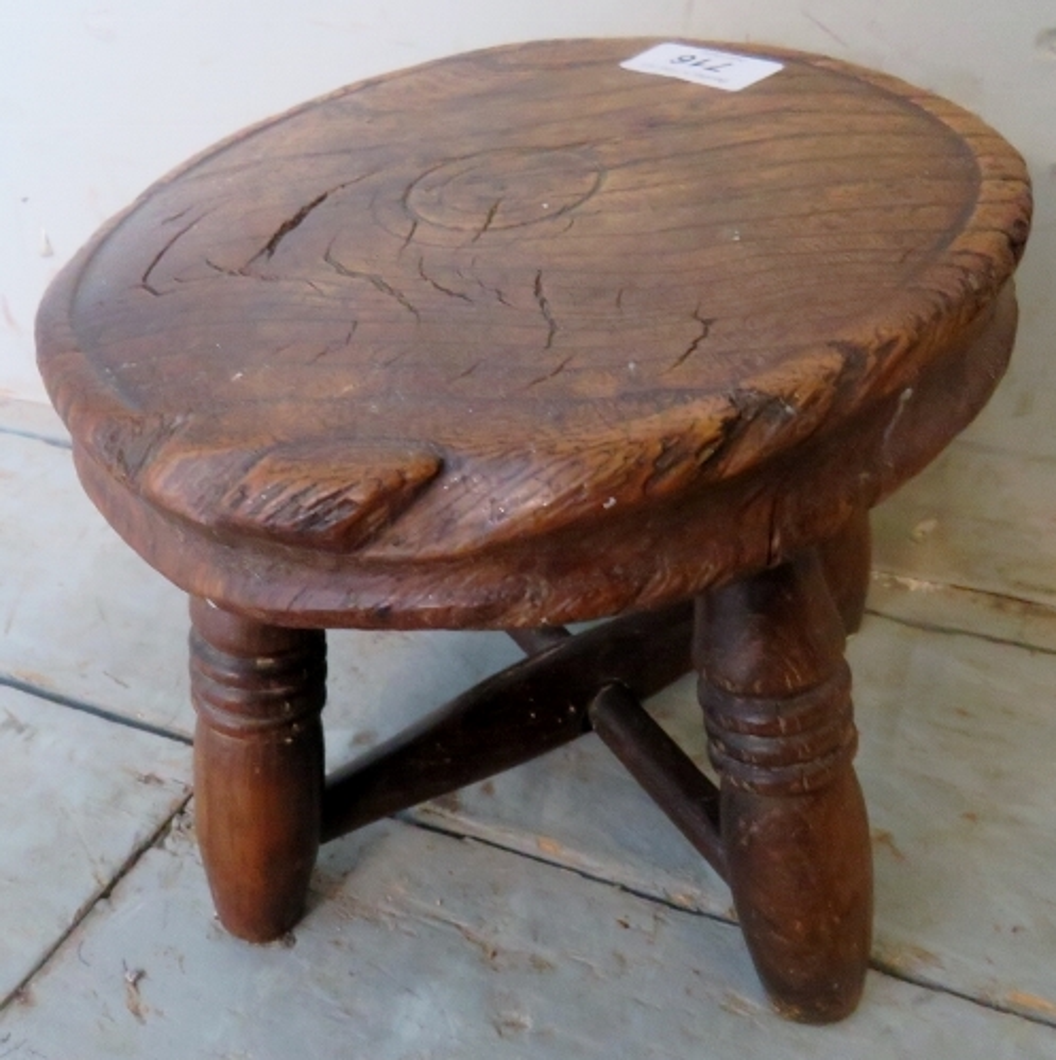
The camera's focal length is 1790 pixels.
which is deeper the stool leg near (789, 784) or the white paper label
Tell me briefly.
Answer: The farther one is the white paper label.
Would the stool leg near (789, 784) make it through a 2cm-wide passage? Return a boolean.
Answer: False
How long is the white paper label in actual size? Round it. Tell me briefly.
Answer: I'd put the white paper label at 5cm.
